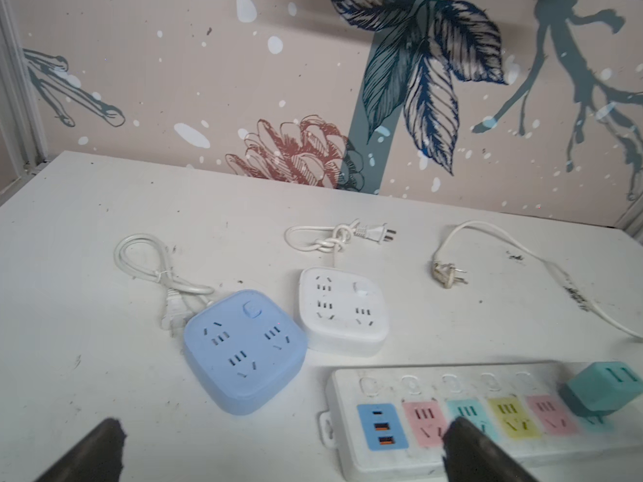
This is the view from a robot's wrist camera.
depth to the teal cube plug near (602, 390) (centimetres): 31.1
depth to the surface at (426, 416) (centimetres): 28.7
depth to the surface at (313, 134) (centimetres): 59.9
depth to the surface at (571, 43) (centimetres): 58.8
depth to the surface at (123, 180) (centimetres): 48.9
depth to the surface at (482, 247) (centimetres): 58.7
